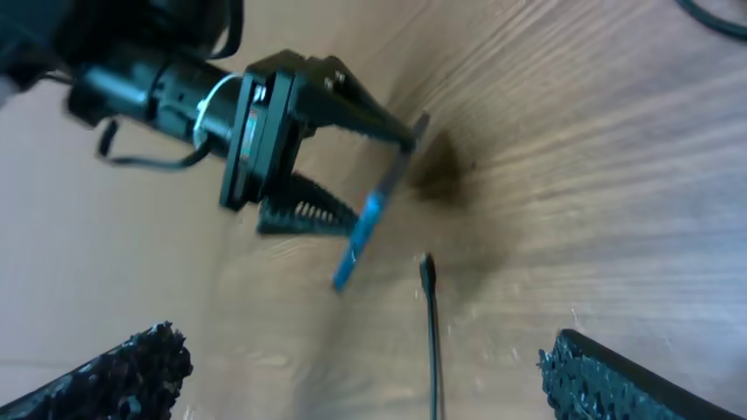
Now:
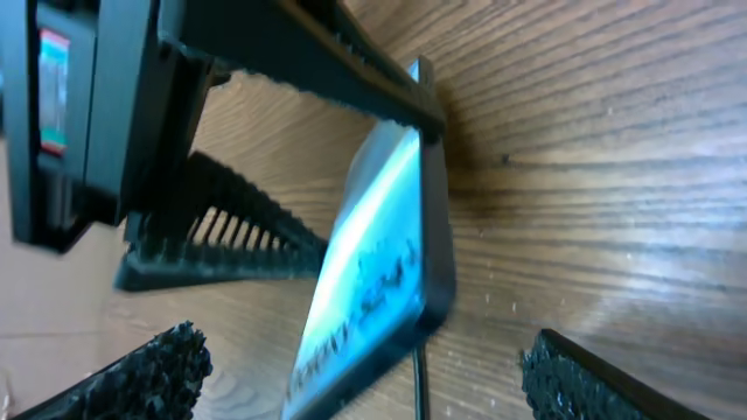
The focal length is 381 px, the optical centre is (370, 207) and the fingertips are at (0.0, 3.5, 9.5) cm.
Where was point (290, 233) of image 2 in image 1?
[338, 212]
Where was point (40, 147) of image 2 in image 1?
[239, 157]
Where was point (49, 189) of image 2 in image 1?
[237, 177]
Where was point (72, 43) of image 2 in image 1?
[258, 116]
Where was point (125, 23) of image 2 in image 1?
[277, 107]
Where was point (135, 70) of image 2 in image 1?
[277, 126]
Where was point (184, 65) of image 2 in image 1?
[293, 124]
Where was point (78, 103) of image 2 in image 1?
[256, 140]
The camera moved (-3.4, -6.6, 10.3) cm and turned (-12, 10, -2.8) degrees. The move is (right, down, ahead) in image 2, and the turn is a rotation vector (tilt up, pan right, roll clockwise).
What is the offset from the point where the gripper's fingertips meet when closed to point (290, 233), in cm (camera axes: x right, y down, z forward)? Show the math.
Match in image 1: (338, 212)
Lens distortion: small
With the camera's turn undone = (338, 212) rotated by (12, -10, 2.8) degrees = (270, 127)
Shift in y = 127 - 233 = -106 px
Pixels from centre = 127 - 207 = -80 px
Depth = (focal length * move down - pixels from centre * move ahead) / shift = (381 * (-6.6) - (-80) * 10.3) / (-106) = (-2514.6 - (-824)) / (-106) = -1690.6 / (-106) = 15.9 cm
Right of the camera = (x - centre x) * depth / focal length = (290 - 370) * 15.9 / 381 = -3.3 cm
Down from the camera = (y - centre y) * depth / focal length = (233 - 207) * 15.9 / 381 = 1.1 cm
Offset = (right, down, depth) - fingertips = (-3.3, 1.1, 15.9) - (0.0, 3.5, 9.5) = (-3.3, -2.4, 6.4) cm
Between the fingers? no
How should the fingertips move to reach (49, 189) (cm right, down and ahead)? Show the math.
Match in image 1: (237, 177)
Lens distortion: small
With the camera's turn undone = (237, 177) rotated by (12, -10, 2.8) degrees = (152, 79)
Shift in y = 79 - 189 = -110 px
Pixels from centre = 79 - 207 = -128 px
Depth = (focal length * move down - pixels from centre * move ahead) / shift = (381 * (-6.6) - (-128) * 10.3) / (-110) = (-2514.6 - (-1318.4)) / (-110) = -1196.2 / (-110) = 10.9 cm
Right of the camera = (x - centre x) * depth / focal length = (49 - 370) * 10.9 / 381 = -9.2 cm
Down from the camera = (y - centre y) * depth / focal length = (189 - 207) * 10.9 / 381 = -0.5 cm
Offset = (right, down, depth) - fingertips = (-9.2, -0.5, 10.9) - (0.0, 3.5, 9.5) = (-9.2, -4.0, 1.4) cm
Between the fingers? no
